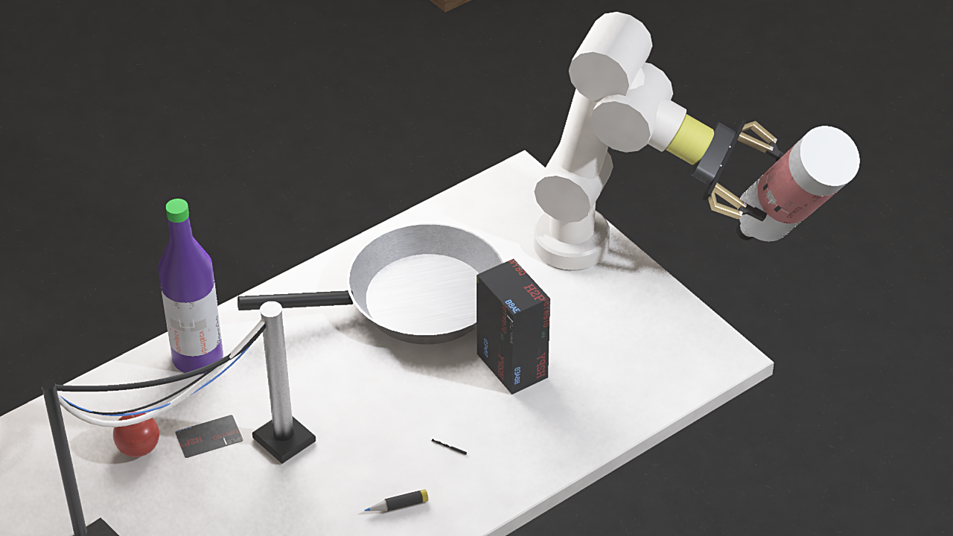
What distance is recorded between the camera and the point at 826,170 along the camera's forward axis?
2880 millimetres

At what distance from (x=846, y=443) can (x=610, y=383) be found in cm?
115.6

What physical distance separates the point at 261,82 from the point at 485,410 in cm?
201.7

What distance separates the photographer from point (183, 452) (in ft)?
9.74

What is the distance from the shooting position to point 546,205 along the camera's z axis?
10.387 feet

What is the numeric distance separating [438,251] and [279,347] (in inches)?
18.97

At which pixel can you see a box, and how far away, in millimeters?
(512, 325), 2947 millimeters

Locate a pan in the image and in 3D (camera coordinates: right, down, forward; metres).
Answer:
[408, 283], at (-0.104, 0.023, 3.207)

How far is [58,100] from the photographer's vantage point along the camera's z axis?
190.08 inches

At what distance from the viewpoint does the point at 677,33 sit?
5.00 m

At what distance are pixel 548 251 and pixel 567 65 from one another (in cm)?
175.6

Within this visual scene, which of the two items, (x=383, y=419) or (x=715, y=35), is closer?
(x=383, y=419)

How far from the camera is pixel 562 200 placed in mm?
3145

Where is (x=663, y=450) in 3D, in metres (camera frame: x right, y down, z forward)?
(0.363, 0.352, 4.069)

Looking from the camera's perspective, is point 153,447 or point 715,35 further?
point 715,35

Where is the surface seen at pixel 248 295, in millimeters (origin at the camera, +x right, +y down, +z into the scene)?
(-336, 41, 3094)

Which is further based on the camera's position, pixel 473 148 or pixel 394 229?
pixel 473 148

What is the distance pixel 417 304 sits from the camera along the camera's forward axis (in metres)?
3.17

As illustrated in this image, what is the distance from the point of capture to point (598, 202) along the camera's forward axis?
4574 millimetres
